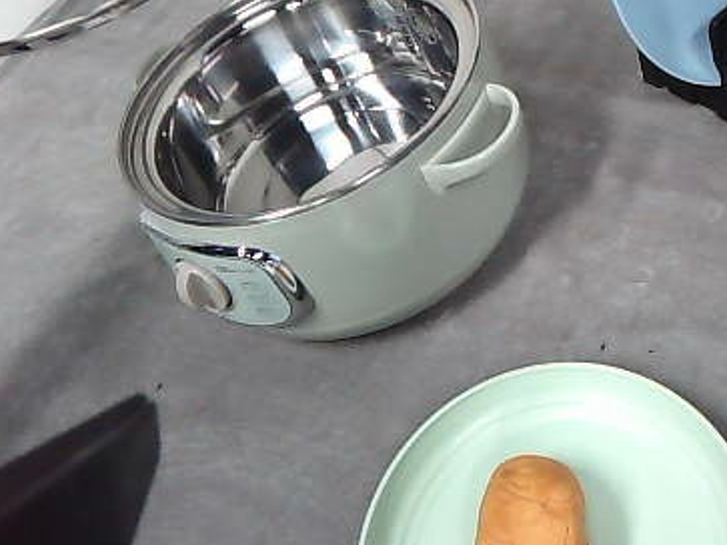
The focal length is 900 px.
Input: How far is the steamer located at <323, 147> from the spot at pixel <489, 293>? Give it in inches. A rough figure will do. Tell me briefly.
Output: roughly 7 inches
Input: Say the depth of the steamer located at <323, 147>. Give it in inches. A rough figure will do. Tell me briefly.
Output: Approximately 26 inches.
Input: Under 40 inches from the camera, the spot at pixel <489, 293>?
Output: Yes.
Input: Camera-to-spot at pixel <429, 233> range? Give it in inches. A rough figure will do. Answer in a sentence.
Output: The spot at pixel <429, 233> sits about 21 inches away.
Input: Next, the distance between the spot at pixel <429, 233> and the spot at pixel <617, 119>. Give it in inches. A rough figure will do. Tell me briefly.
Output: Roughly 8 inches.
Input: is the spot at pixel <617, 119> more distant from the lens than the spot at pixel <63, 303>
Output: No.
